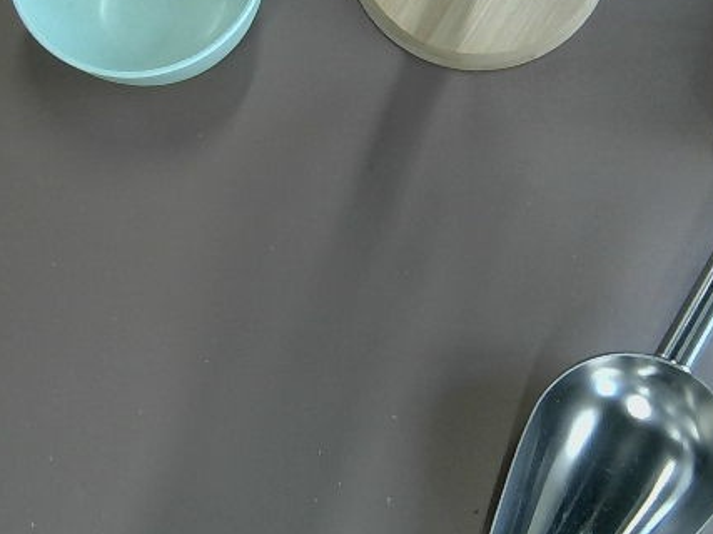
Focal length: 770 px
In this picture, how far from the camera is the spot at (326, 359)? Reply in plain English.
I'd say 41.4 cm.
Estimate the camera's range to the steel scoop located at (618, 509). Reply in plain English.
37.1 cm.
Guess how far the spot at (625, 45) is from the lens. Reply in plain English.
The camera is 43.3 cm from the spot at (625, 45).
